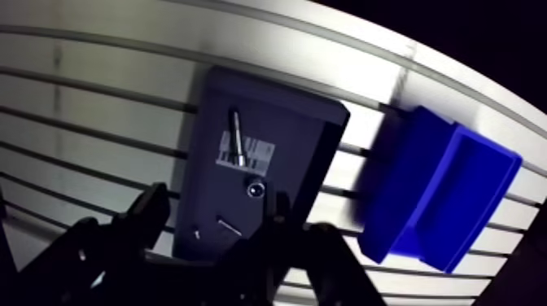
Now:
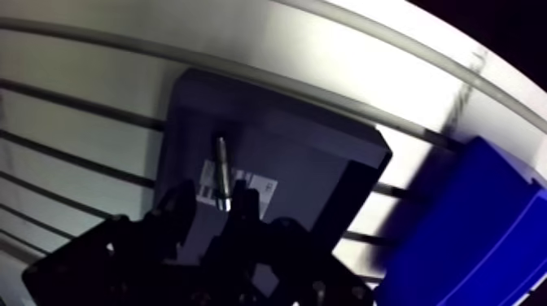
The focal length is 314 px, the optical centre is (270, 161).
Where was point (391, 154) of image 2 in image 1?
[349, 113]
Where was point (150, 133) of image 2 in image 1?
[185, 115]
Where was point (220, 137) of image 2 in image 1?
[235, 112]
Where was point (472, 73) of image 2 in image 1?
[409, 60]
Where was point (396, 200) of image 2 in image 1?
[364, 159]
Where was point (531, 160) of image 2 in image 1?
[472, 124]
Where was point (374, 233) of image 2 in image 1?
[350, 188]
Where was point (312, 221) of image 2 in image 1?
[303, 175]
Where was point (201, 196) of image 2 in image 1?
[220, 160]
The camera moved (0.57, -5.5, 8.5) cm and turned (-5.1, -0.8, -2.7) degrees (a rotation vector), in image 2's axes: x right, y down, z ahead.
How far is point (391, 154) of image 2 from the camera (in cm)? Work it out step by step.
Same point in image 1: (349, 113)
Lens distortion: too large to triangulate
Estimated depth ≈ 16.6 cm
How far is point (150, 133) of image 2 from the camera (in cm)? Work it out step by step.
Same point in image 1: (185, 115)
Lens distortion: too large to triangulate
Estimated depth ≈ 20.0 cm
